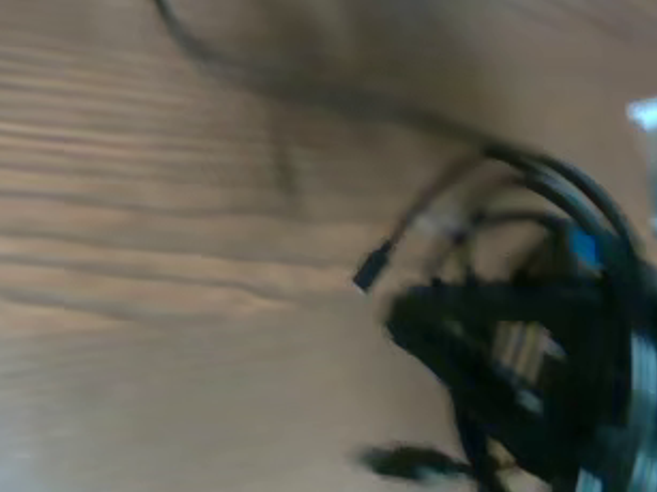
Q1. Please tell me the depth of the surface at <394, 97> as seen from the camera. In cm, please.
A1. 45.0 cm.

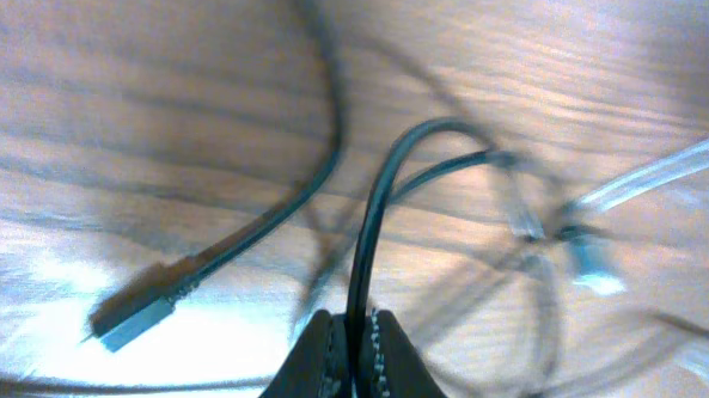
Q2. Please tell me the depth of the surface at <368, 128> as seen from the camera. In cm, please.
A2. 14.5 cm.

